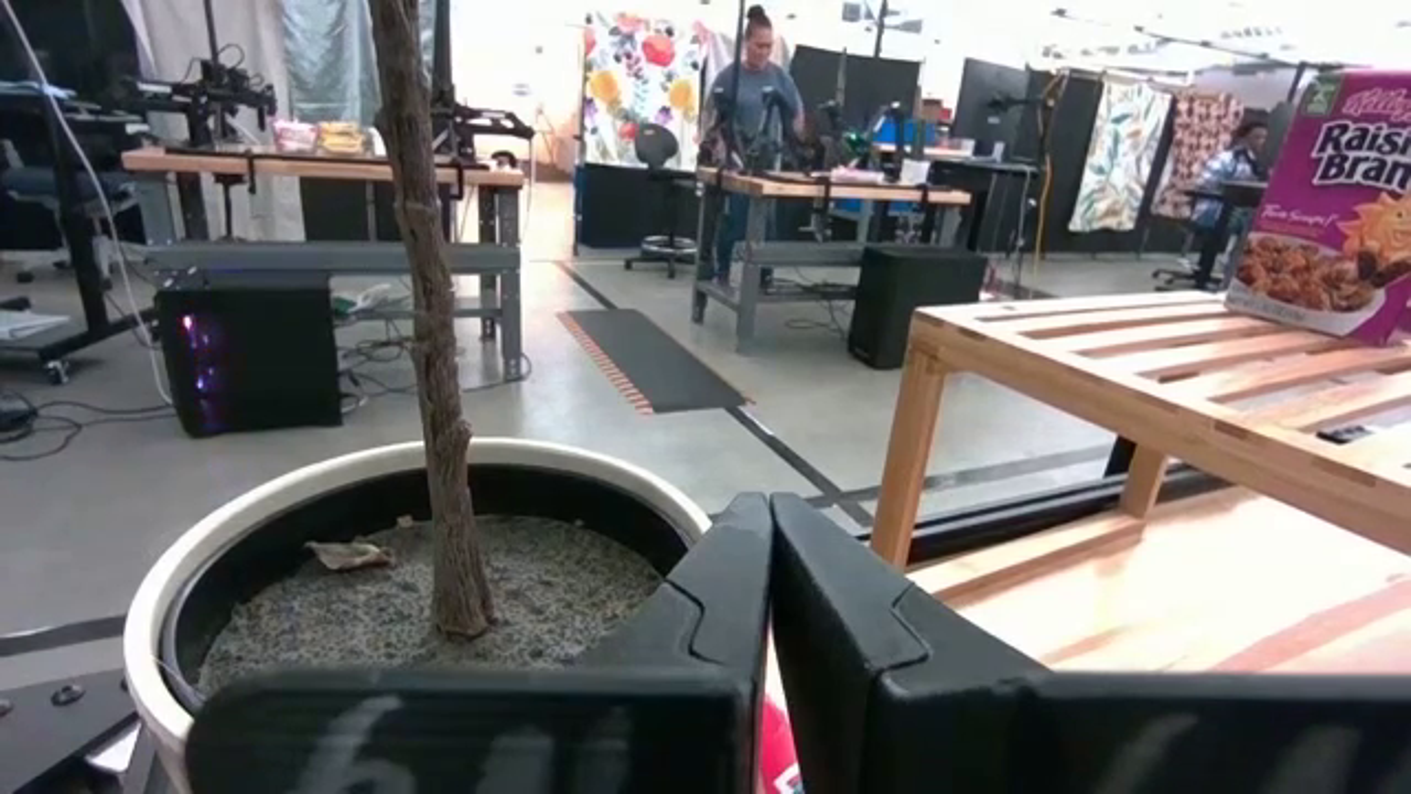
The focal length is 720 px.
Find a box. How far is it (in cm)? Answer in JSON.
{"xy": [1326, 263], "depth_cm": 33.2}
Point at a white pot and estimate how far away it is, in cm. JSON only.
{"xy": [360, 466], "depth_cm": 29.9}
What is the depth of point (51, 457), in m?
2.155
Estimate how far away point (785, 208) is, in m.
3.646
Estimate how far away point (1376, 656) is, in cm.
39.5
